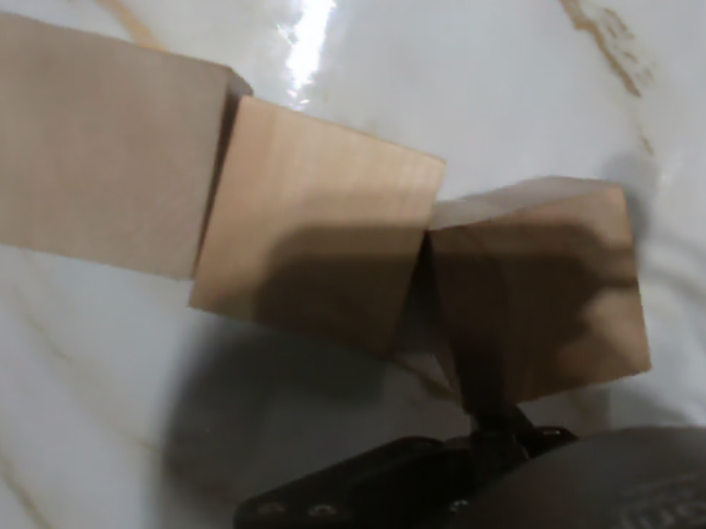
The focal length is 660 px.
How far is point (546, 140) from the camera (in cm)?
24.6
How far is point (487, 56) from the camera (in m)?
0.238
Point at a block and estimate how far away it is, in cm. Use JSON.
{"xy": [111, 110], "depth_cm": 17.1}
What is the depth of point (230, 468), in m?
0.257
